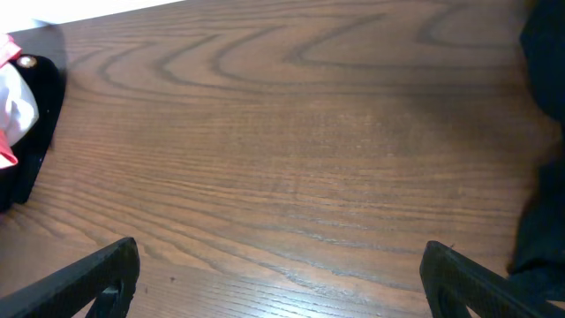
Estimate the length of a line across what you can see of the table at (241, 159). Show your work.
Physical span ≈ 60.5 cm
Edges: (46, 159), (542, 159)
Span in pixels = 542 - 46 = 496 px
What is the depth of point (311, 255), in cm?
27.3
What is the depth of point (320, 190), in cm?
28.4
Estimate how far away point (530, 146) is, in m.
0.233
